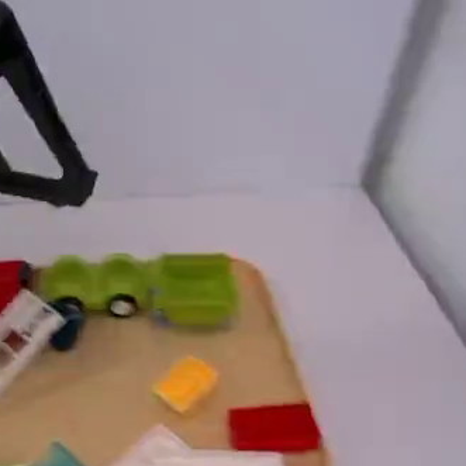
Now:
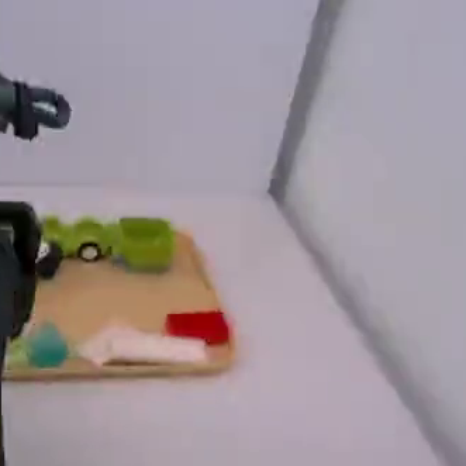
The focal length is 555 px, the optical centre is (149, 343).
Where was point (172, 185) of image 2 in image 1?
[232, 187]
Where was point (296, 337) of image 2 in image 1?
[417, 434]
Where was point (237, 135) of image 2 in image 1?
[317, 112]
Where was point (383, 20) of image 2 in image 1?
out of view
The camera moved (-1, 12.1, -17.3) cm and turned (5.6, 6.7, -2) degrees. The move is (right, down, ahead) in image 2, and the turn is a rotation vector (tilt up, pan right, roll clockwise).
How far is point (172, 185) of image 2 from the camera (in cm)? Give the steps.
Match in image 1: (232, 187)
Lens distortion: small
With the camera's turn undone = (232, 187) rotated by (-5.6, -6.7, 2) degrees = (170, 247)
Parallax in y = 247 - 185 = 62 px
Pixels from centre = 247 - 343 = -96 px
Depth = (focal length · move down - pixels from centre · move ahead) / parallax = (555 · 12.1 - (-96) · (-17.3)) / 62 = (6715.5 - 1660.8) / 62 = 5054.7 / 62 = 81.5 cm
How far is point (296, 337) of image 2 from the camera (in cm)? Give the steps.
Match in image 1: (417, 434)
Lens distortion: small
With the camera's turn undone = (417, 434) rotated by (-5.6, -6.7, 2) degrees = (341, 493)
Parallax in y = 493 - 337 = 156 px
Pixels from centre = 493 - 343 = 150 px
Depth = (focal length · move down - pixels from centre · move ahead) / parallax = (555 · 12.1 - 150 · (-17.3)) / 156 = (6715.5 - (-2595)) / 156 = 9310.5 / 156 = 59.7 cm
